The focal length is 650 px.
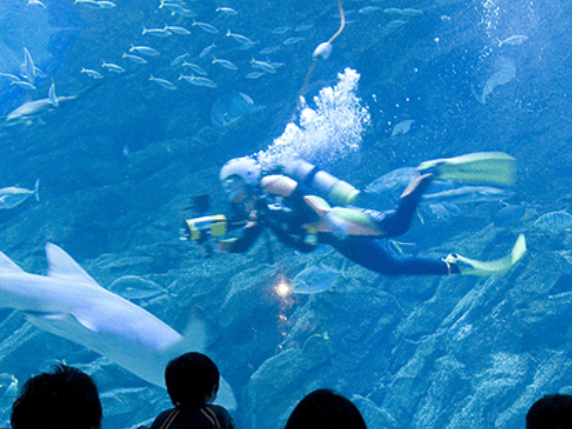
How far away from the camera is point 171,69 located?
16.1 meters

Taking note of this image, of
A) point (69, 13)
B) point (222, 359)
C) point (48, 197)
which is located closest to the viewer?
point (222, 359)

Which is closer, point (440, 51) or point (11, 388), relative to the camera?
point (11, 388)

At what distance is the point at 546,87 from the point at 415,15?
4.26 metres

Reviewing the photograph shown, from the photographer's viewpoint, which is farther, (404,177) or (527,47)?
(527,47)

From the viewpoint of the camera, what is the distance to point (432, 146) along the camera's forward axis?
15329 mm

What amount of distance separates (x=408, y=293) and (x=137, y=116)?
7.47 m

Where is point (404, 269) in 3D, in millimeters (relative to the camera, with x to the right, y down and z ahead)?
(2129, 982, 11815)

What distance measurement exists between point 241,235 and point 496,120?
27.1 ft

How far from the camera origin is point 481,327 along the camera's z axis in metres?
11.4

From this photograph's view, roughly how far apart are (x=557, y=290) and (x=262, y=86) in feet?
27.7

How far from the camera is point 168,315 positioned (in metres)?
11.3

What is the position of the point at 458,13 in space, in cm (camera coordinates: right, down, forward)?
(401, -473, 1506)

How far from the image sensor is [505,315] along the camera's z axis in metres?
11.4

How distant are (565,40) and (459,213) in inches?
217

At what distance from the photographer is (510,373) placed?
35.8 ft

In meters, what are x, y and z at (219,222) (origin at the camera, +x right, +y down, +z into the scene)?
(-1.07, 0.12, 10.29)

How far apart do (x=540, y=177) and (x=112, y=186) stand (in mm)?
9434

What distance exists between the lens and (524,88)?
16220 mm

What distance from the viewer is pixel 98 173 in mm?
14167

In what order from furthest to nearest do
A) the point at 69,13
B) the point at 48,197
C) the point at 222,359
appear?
the point at 69,13 > the point at 48,197 > the point at 222,359

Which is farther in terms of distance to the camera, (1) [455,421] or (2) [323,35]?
(2) [323,35]

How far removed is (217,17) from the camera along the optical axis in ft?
57.7
